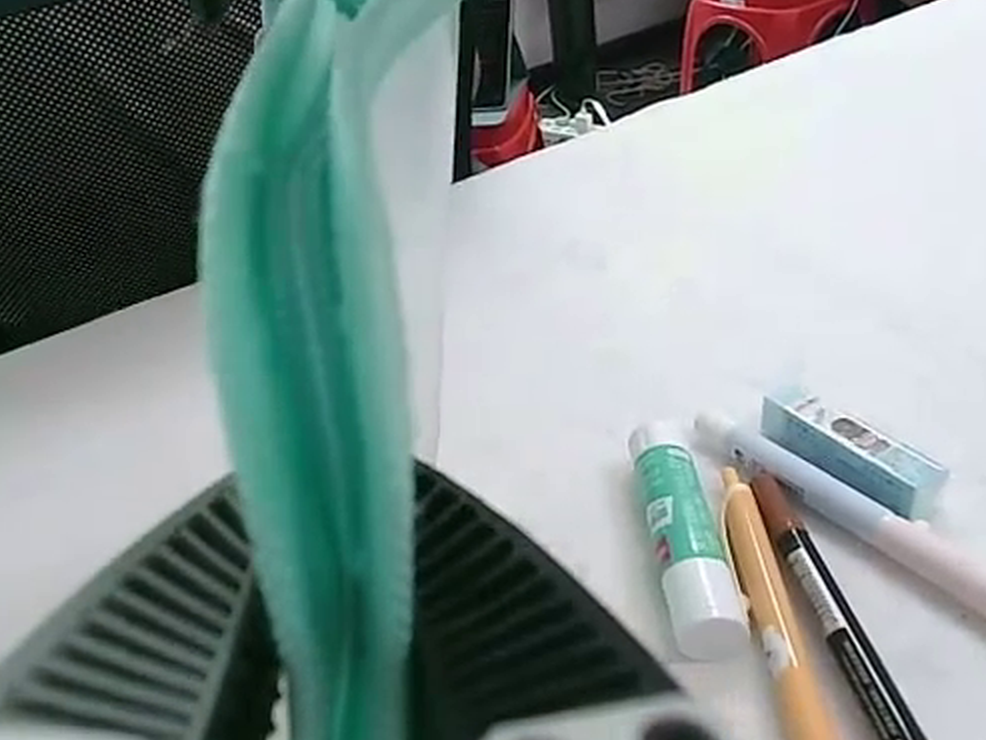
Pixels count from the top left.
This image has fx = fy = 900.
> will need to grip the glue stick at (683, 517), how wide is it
2.0 cm
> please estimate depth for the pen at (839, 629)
24.6 cm
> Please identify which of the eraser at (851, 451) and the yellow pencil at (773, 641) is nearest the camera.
the yellow pencil
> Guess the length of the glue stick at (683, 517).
7.9 cm
